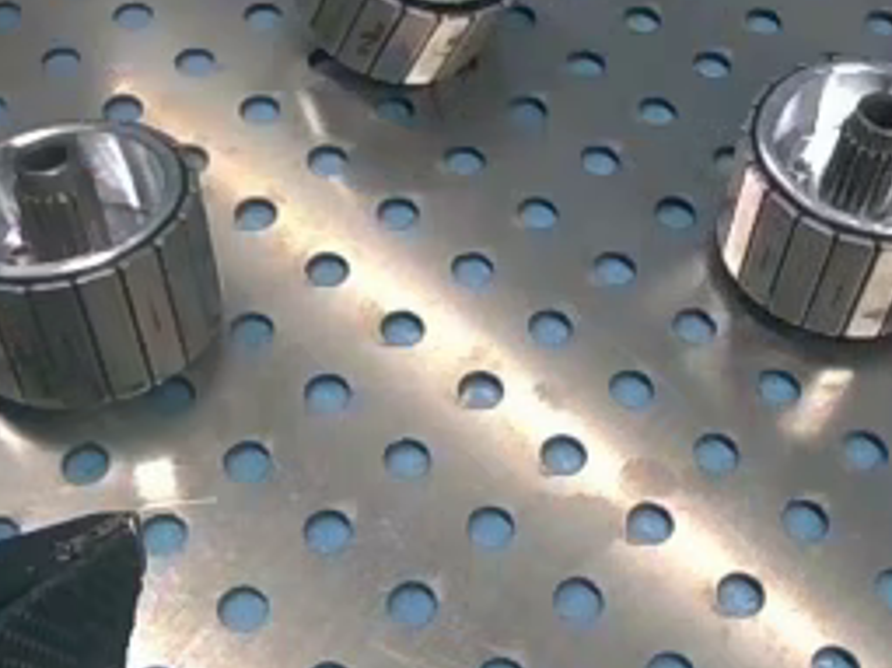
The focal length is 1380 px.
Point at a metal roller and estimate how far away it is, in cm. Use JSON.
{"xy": [68, 239], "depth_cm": 19.2}
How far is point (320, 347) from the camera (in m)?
0.209
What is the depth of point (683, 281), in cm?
22.2
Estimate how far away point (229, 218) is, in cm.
22.0
